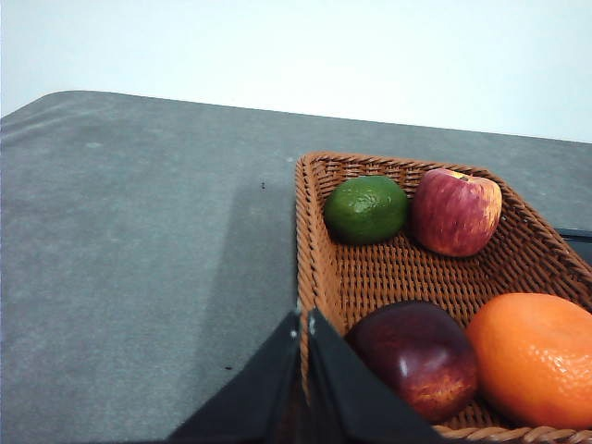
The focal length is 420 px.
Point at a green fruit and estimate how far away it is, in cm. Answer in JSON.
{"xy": [366, 207], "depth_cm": 33.9}
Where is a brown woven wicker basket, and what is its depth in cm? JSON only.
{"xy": [348, 281], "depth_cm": 32.4}
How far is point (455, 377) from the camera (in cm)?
19.4
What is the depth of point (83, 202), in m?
0.40
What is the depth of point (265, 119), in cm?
67.8
